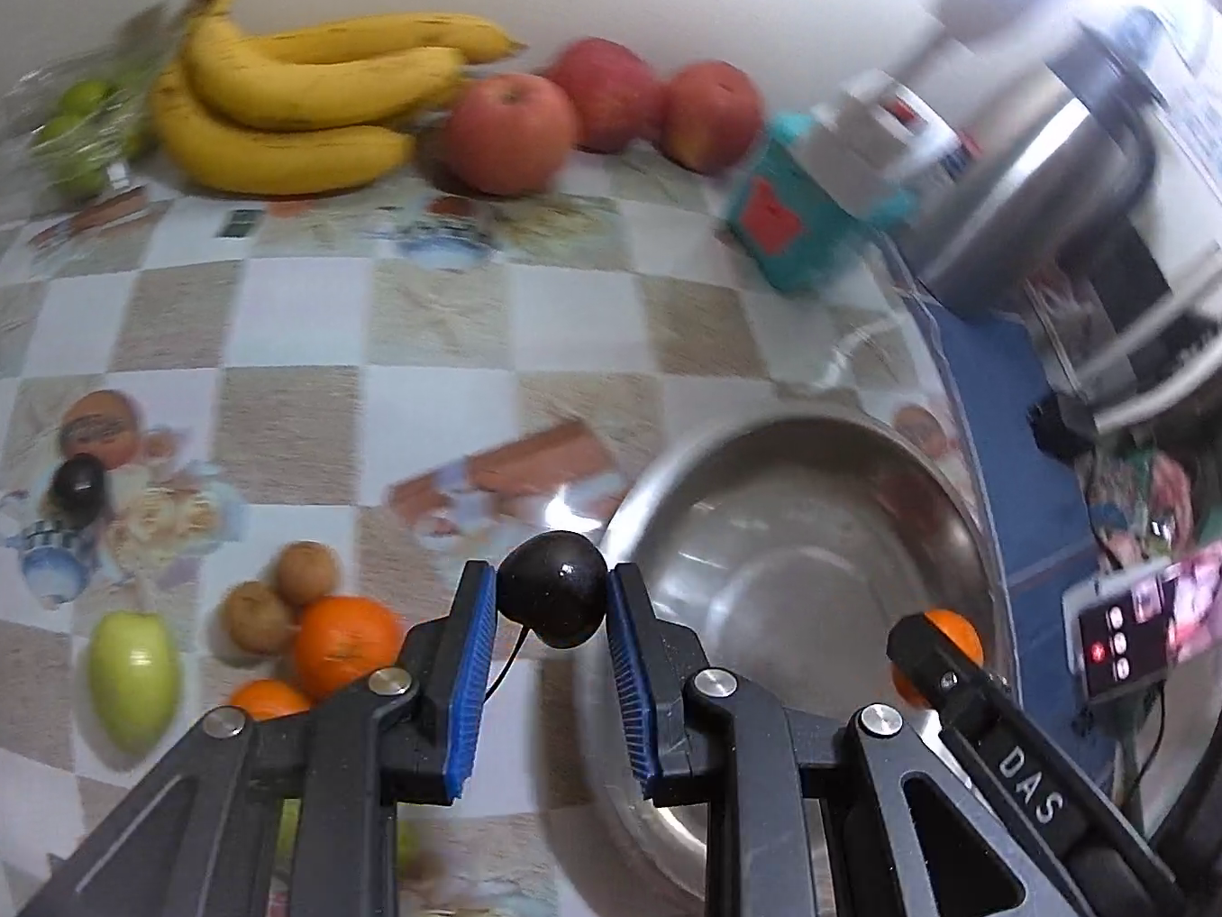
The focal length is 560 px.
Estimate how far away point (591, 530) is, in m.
0.222
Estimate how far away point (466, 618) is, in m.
0.095
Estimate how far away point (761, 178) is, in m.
0.275
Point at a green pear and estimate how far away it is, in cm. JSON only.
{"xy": [135, 676], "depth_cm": 13.5}
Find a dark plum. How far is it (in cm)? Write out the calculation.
Pixel: (554, 588)
Edges: (526, 631), (587, 539)
Size in the image = √((587 − 526)² + (631 − 539)²) = 110 px
Physical size ≈ 2.5 cm
Depth = focal length × physical size ÷ size in the image = 560 × 2.5 ÷ 110 = 12.7 cm
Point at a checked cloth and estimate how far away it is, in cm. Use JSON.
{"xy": [284, 302], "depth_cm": 23.4}
